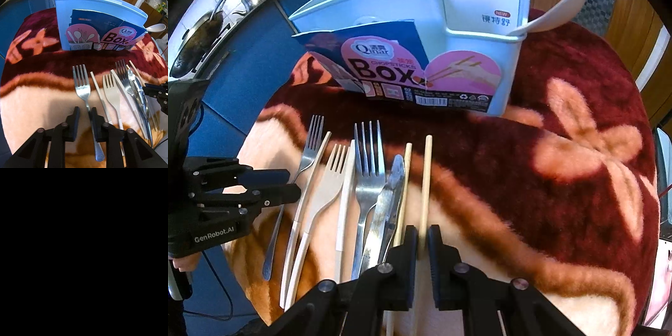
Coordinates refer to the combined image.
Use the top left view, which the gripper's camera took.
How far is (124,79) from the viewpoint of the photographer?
5.49 inches

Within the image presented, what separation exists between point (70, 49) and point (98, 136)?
0.15 meters

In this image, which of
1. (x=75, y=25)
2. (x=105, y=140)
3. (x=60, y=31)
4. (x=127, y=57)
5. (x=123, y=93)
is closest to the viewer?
(x=105, y=140)

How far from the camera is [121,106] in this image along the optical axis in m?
0.13

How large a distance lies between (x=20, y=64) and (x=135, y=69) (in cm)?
25.5

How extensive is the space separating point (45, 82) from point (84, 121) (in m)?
0.09

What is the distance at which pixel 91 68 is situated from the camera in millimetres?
140

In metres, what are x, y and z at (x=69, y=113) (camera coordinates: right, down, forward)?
(-0.024, 0.045, 0.118)

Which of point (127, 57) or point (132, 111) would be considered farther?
point (127, 57)

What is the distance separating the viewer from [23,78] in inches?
4.93

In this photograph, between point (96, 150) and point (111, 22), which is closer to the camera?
point (111, 22)

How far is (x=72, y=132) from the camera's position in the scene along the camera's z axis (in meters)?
0.07

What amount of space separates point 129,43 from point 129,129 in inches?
6.15

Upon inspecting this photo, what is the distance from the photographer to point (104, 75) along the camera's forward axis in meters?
0.14

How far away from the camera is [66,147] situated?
100 mm

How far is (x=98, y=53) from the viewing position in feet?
0.50

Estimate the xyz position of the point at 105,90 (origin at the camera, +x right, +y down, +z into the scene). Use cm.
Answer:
(3.8, 1.2, 13.2)
